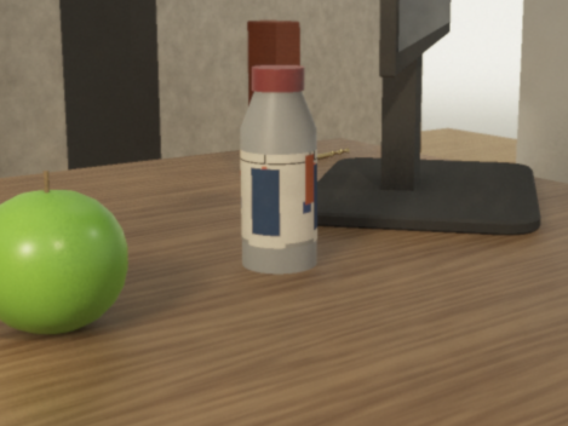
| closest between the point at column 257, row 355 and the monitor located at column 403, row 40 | The point at column 257, row 355 |
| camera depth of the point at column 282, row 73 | 508 mm |
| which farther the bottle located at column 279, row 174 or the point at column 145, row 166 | The point at column 145, row 166 |
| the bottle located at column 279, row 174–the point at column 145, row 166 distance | 361 mm |
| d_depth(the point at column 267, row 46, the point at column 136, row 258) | 2179 mm |
